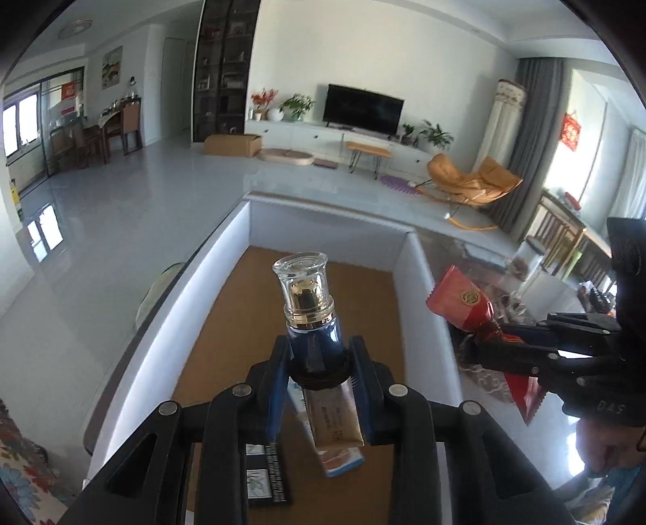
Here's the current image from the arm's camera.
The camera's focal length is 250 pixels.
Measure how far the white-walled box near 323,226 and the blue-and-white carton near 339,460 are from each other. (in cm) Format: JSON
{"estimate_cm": 39.2}
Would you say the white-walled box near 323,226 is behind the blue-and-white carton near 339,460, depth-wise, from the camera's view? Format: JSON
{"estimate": true}
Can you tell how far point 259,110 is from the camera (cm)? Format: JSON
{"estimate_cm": 255.3}
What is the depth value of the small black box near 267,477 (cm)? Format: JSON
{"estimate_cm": 21.2}
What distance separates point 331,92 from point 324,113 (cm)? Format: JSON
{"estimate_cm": 29.3}
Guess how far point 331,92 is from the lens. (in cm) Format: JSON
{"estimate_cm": 233.3}
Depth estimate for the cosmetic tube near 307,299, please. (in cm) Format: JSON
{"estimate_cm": 10.8}
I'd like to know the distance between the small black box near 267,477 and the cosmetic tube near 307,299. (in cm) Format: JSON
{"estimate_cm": 24.3}
